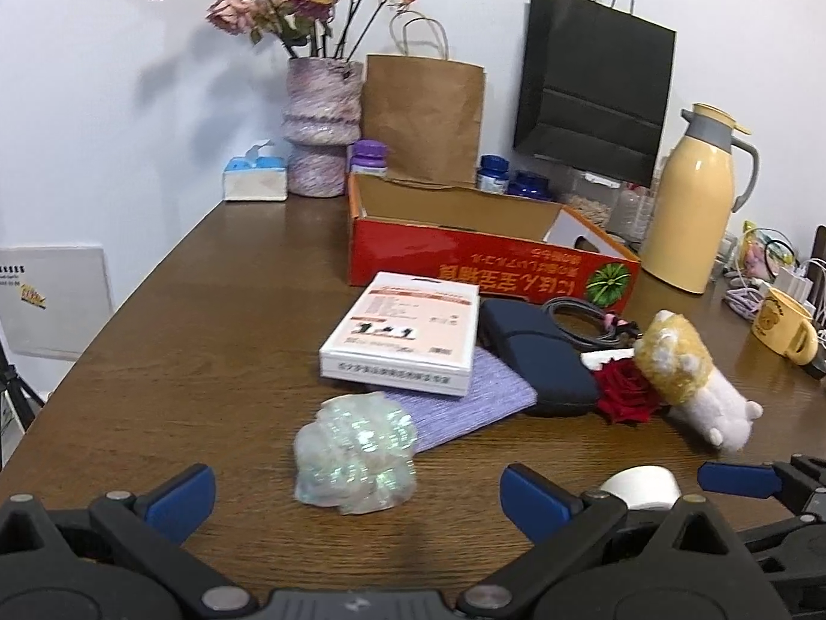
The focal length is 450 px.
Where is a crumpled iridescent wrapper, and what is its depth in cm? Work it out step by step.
Position in the image: (355, 455)
Edge pixels: (294, 455), (415, 452)
Span in pixels = √((415 - 294)² + (455 - 452)²) = 121 px
True span ≈ 5.8 cm
Distance from the camera = focal length × true span / span in pixels = 450 × 5.8 / 121 = 21.6 cm
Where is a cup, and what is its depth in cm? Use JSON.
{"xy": [640, 487], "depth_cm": 18.8}
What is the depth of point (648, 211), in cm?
79.3
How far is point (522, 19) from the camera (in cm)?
61.0
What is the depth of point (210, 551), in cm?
19.5
